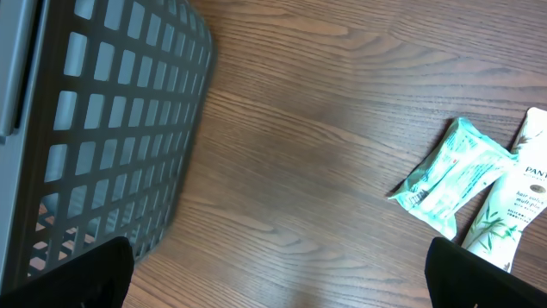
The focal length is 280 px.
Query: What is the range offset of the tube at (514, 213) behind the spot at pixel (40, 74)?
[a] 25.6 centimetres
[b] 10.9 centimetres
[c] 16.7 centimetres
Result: [c]
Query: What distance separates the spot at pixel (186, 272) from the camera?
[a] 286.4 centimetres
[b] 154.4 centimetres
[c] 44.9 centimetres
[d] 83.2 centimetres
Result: [c]
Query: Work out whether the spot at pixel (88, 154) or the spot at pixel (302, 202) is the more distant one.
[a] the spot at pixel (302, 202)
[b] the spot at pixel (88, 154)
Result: [a]
